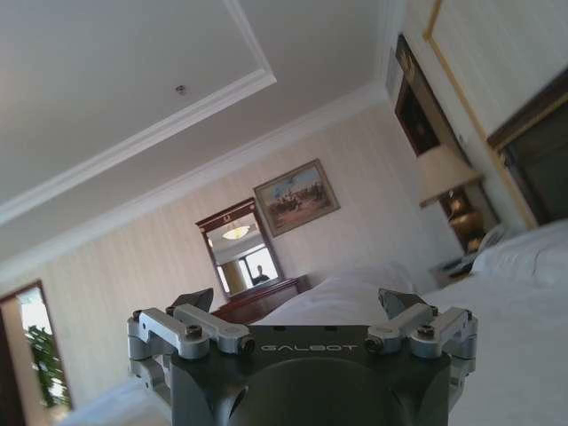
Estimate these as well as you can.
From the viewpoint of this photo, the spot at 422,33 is 2.19m away.
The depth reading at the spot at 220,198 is 4.07m.
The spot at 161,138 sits 3.16m from the camera.
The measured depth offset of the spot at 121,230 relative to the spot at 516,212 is 2.30m.
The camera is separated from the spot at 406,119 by 3.53m.
